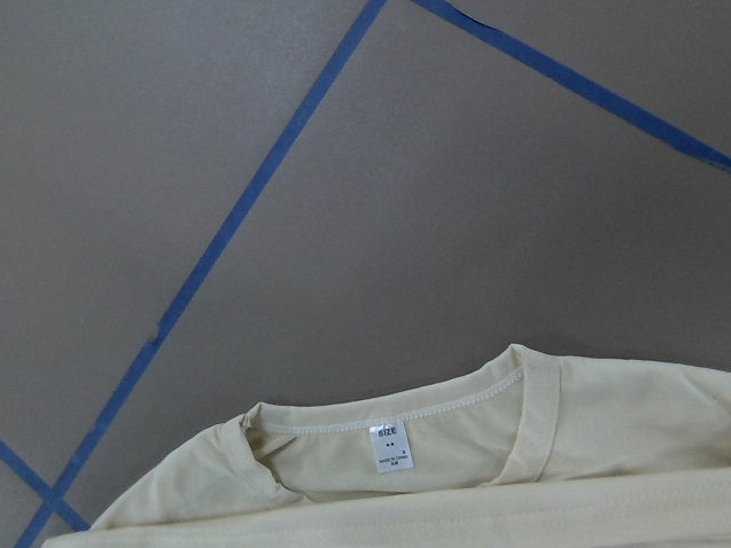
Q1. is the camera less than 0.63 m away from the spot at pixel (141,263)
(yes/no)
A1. Yes

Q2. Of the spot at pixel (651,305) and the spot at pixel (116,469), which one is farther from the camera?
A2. spot at pixel (116,469)

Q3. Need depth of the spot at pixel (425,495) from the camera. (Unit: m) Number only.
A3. 0.290

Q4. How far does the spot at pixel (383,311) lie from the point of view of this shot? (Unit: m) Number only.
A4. 0.305

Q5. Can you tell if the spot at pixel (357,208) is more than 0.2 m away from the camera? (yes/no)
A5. Yes

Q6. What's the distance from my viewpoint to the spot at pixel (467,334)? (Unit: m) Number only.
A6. 0.294

